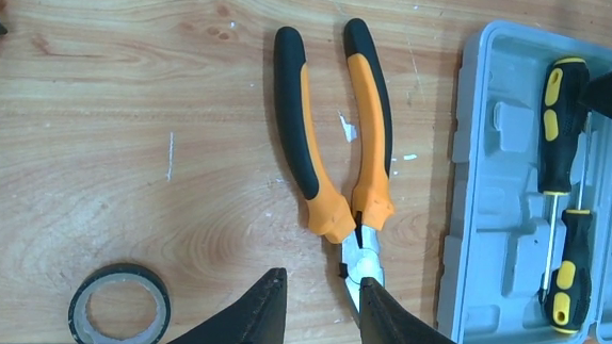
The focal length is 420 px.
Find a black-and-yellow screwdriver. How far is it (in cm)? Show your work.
Pixel: (564, 115)
Endpoints: (563, 59), (566, 332)
Apparent span = √((566 - 563)² + (332 - 59)²) = 273 px
Actual span ≈ 17.8 cm
Distance from the camera = focal length · actual span / apparent span = 420 · 17.8 / 273 = 27.4 cm
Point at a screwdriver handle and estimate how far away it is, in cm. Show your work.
Pixel: (566, 304)
Endpoints: (561, 332), (586, 210)
Apparent span = √((586 - 561)² + (332 - 210)²) = 125 px
Actual span ≈ 8.4 cm
Distance from the camera = focal length · actual span / apparent span = 420 · 8.4 / 125 = 28.2 cm
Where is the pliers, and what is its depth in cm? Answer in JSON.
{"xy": [355, 227], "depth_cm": 21.6}
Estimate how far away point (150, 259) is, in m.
0.197
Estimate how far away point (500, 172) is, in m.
0.258
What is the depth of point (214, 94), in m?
0.198
